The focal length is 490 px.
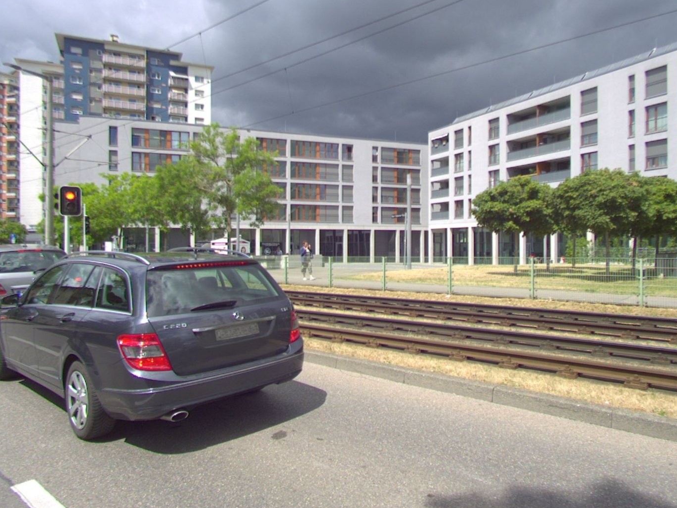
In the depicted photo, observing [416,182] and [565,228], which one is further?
[416,182]

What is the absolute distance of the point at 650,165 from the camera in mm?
38699

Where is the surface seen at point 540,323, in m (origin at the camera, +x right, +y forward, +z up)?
(3.86, 9.39, -1.28)

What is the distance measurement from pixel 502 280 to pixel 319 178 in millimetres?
49747

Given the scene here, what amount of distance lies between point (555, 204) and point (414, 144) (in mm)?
53943

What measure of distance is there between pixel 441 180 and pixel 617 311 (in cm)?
5455

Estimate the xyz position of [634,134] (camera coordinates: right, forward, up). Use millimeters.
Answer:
(24103, 39407, 9468)

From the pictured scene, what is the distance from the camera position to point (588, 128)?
143 feet

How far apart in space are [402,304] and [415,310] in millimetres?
1969

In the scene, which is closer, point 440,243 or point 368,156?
point 368,156

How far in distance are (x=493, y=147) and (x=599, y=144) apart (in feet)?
44.0

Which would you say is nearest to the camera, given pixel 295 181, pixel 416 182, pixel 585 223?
pixel 585 223

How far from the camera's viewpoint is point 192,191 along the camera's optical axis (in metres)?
29.7

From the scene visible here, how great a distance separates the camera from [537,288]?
1520 cm

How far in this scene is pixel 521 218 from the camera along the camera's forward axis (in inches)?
791

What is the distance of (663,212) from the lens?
63.6ft

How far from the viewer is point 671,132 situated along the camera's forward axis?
36804 mm

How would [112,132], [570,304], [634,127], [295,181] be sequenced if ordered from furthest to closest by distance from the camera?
[295,181] → [112,132] → [634,127] → [570,304]

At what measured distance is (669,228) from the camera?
1997 cm

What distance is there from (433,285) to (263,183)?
50.2 ft

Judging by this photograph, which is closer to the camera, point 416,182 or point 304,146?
point 304,146

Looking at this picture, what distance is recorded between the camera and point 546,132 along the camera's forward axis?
159 ft

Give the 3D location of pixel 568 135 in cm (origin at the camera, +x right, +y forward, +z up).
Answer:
(2261, 4778, 1131)
